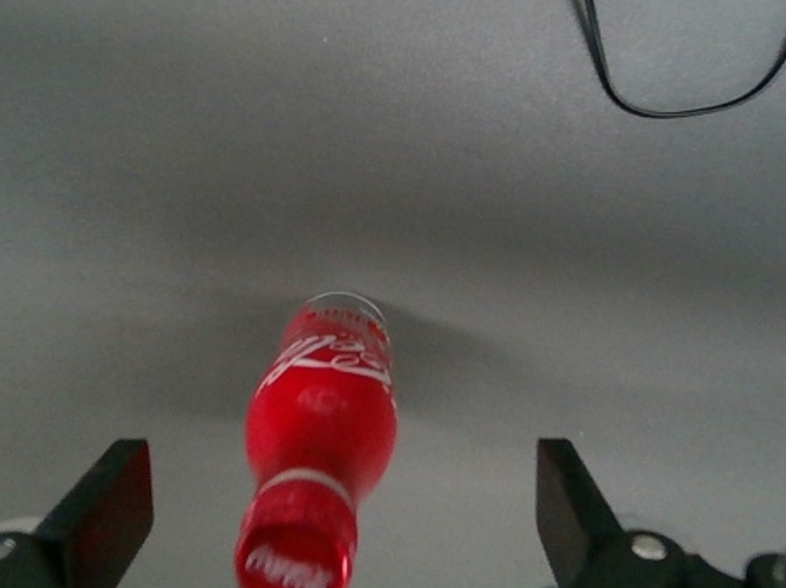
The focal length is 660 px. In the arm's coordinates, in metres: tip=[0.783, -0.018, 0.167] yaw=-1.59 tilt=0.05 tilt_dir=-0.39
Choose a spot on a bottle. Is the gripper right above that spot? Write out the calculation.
Bottle: at (322, 412)
Spot straight below the gripper: (344, 376)
Offset right in the image ≈ -0.006 m
Offset up in the image ≈ -0.006 m
Image right, in the arm's axes = (cos(yaw), sin(yaw)) = (cos(-1.59), sin(-1.59)) = (-0.019, -1.000)
Image up, in the arm's axes = (-sin(yaw), cos(yaw)) = (1.000, -0.019)
Move = offset right × image right + offset up × image up = -0.006 × (-0.019, -1.000) + (-0.006) × (1.000, -0.019) = (-0.006, 0.006) m
Target = tip + move = (0.783, -0.018) + (-0.006, 0.006) = (0.777, -0.012) m
Length of the move = √((-0.006)² + 0.006²) = 0.008 m
Lined up (within 0.02 m)? 0.008 < 0.02, so yes
